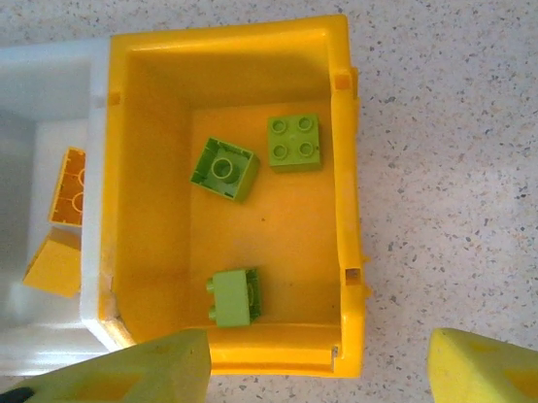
Scanning this photo from top to bottom, which do you reach first, the yellow brick at [52, 272] or the green lego at [292, 135]?

the green lego

Which side of the yellow brick at [52, 272], left or right in the camera view, faces away from the green lego at [292, 135]?

left

